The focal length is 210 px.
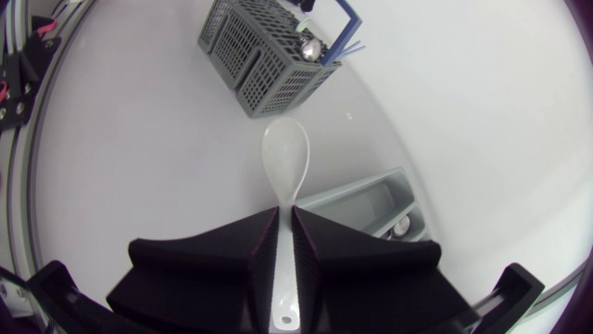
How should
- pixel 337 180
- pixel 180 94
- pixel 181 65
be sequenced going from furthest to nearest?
pixel 337 180 → pixel 181 65 → pixel 180 94

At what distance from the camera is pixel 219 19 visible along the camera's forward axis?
0.283 m

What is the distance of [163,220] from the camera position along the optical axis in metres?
0.181

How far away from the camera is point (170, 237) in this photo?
0.176 metres

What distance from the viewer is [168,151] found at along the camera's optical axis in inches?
8.61

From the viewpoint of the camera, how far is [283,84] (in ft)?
0.886

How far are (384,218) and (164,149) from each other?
1.209 feet

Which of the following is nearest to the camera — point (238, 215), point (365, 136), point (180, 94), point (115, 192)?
point (115, 192)

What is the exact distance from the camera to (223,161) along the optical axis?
0.256 metres

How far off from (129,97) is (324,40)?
0.801 metres

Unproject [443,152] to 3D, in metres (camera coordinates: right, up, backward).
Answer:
(0.516, 0.013, -0.564)

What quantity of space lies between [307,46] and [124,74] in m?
0.265

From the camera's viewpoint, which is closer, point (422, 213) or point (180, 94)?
point (180, 94)

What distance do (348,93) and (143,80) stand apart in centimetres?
54.3

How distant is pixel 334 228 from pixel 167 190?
196 mm

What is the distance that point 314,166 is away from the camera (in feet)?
1.137

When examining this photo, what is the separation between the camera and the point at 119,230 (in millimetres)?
147

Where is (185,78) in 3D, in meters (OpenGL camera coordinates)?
(-0.159, 0.121, -0.285)

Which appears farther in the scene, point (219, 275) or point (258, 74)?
point (258, 74)

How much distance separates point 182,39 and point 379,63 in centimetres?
67.3

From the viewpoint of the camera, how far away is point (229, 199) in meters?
0.235

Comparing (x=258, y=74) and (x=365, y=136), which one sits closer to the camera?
(x=258, y=74)

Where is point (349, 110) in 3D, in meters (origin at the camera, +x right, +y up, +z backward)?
(0.165, 0.122, -0.540)
